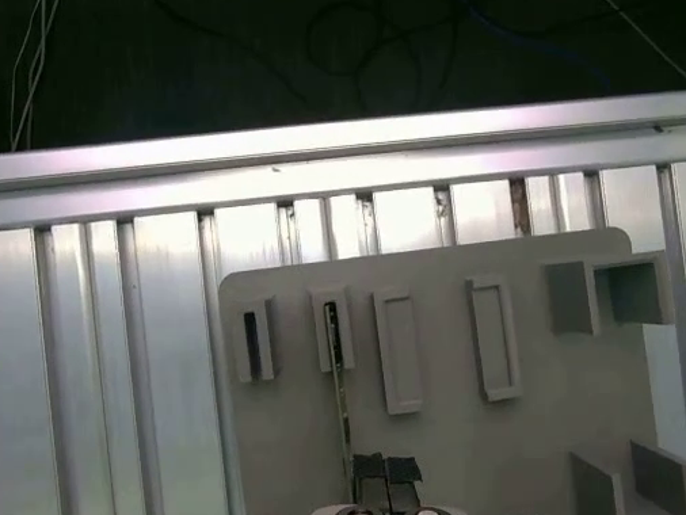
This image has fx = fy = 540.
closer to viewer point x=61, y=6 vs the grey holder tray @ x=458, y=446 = grey holder tray @ x=458, y=446
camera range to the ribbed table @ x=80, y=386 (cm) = 26.1
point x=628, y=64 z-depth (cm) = 115.6
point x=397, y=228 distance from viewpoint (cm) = 27.2
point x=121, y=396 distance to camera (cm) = 26.1
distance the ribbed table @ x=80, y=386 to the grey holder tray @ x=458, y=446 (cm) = 18.7
